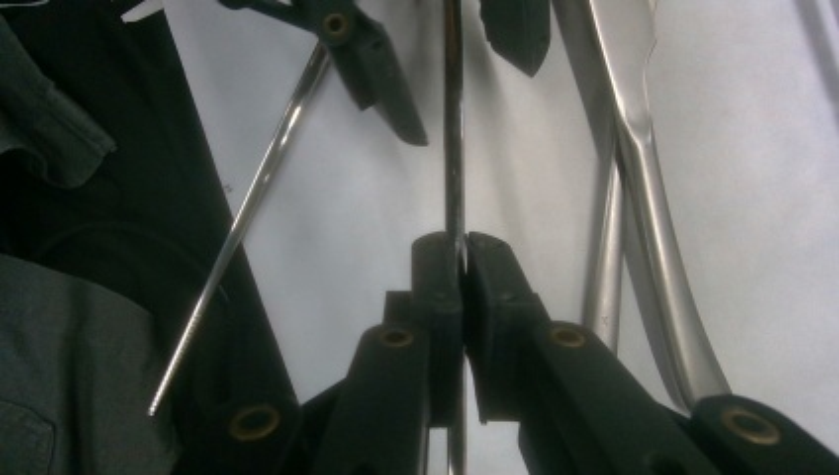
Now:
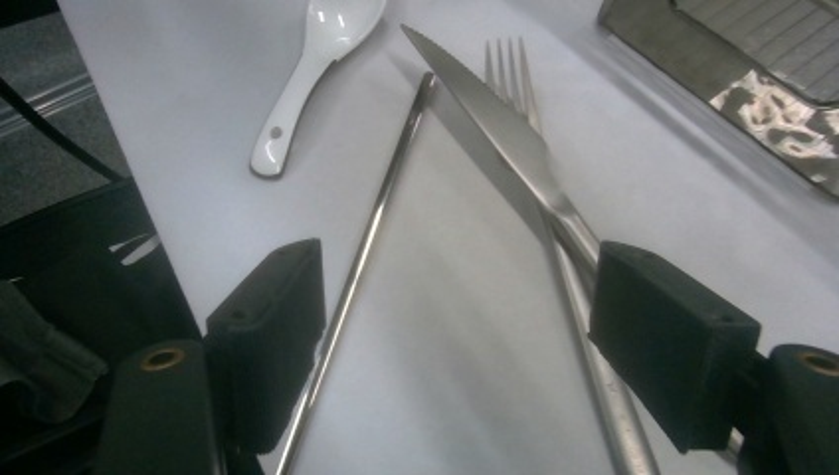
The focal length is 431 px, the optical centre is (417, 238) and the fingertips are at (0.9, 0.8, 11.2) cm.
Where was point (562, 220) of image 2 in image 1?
[634, 142]
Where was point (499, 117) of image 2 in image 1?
out of view
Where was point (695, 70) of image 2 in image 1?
out of view
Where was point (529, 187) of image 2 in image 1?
[612, 88]
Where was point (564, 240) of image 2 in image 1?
[626, 167]
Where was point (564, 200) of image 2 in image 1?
[646, 118]
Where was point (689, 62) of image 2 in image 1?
out of view
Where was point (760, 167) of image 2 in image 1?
out of view
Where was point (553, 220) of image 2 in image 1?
[622, 139]
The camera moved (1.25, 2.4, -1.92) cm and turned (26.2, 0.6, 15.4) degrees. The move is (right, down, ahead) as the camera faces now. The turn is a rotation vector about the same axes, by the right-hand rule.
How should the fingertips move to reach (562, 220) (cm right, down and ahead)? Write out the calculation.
In image 1: (634, 142)
Lens distortion: small
With the camera's turn undone = (634, 142) rotated by (-26.2, -0.6, -15.4) degrees = (617, 287)
Parallax in y = 287 − 220 = 67 px
Pixels from centre = 287 − 238 = 49 px
Depth = (focal length × move down − pixels from centre × move ahead) ÷ parallax = (431 × 2.4 − 49 × (-1.92)) ÷ 67 = (1034.4 − (-94.08)) ÷ 67 = 1128.48 ÷ 67 = 16.8 cm
Right of the camera = (x − centre x) × depth ÷ focal length = (562 − 417) × 16.8 ÷ 431 = 5.7 cm
Down from the camera = (y − centre y) × depth ÷ focal length = (220 − 238) × 16.8 ÷ 431 = -0.7 cm
From the fingertips = (right, down, depth) − fingertips = (5.7, -0.7, 16.8) − (0.9, 0.8, 11.2) = (4.8, -1.5, 5.6) cm
Between the fingers? no
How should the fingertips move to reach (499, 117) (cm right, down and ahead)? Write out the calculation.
In image 1: out of view, so can't triangulate
Depth ≈ 19.3 cm
Right of the camera = (x − centre x) × depth ÷ focal length = (499 − 417) × 19.3 ÷ 431 = 3.7 cm
Down from the camera = (y − centre y) × depth ÷ focal length = (117 − 238) × 19.3 ÷ 431 = -5.4 cm
From the fingertips = (right, down, depth) − fingertips = (3.7, -5.4, 19.3) − (0.9, 0.8, 11.2) = (2.8, -6.2, 8.1) cm
Between the fingers? no
